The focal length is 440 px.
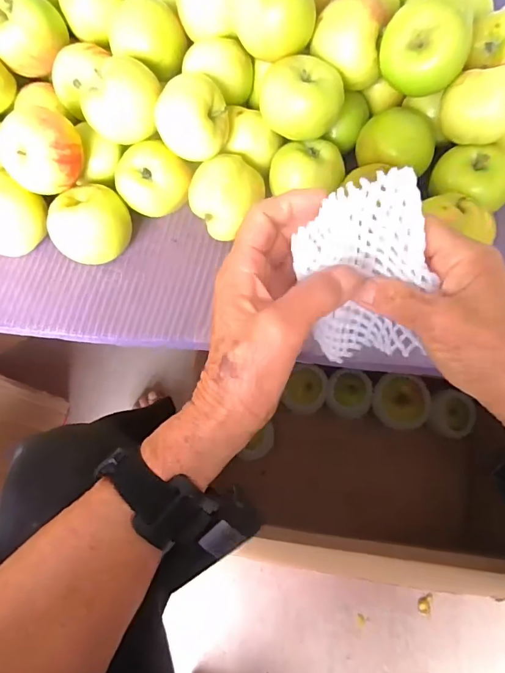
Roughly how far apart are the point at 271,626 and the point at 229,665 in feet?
0.25

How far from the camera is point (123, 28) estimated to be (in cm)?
37.1

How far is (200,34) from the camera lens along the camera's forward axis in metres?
0.37

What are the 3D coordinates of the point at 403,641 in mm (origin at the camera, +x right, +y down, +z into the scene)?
(216, 437, 628)

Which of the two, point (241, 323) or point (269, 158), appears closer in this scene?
point (241, 323)

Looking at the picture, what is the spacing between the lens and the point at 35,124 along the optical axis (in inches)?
12.94

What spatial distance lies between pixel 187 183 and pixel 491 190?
246mm

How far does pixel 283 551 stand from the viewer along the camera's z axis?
0.69 m

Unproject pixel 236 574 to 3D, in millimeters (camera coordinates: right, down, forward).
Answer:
(-24, 367, 676)

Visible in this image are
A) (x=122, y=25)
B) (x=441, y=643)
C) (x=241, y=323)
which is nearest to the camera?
(x=241, y=323)

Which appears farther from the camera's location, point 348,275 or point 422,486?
point 422,486

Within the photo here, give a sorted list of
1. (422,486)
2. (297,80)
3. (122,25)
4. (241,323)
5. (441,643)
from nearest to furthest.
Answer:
1. (241,323)
2. (297,80)
3. (122,25)
4. (441,643)
5. (422,486)

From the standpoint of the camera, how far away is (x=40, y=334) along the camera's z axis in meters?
0.38

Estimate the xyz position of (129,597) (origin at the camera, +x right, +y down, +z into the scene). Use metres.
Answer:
(-0.067, 0.143, 0.240)

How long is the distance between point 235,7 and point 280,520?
70.7 centimetres

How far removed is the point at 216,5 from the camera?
1.157 feet

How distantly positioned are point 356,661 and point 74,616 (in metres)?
0.56

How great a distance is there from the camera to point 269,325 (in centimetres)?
21.3

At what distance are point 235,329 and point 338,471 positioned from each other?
0.61 m

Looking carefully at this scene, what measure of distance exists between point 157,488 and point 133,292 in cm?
20.3

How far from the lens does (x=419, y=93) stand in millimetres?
343

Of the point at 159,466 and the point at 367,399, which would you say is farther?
the point at 367,399

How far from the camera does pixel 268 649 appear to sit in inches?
24.96
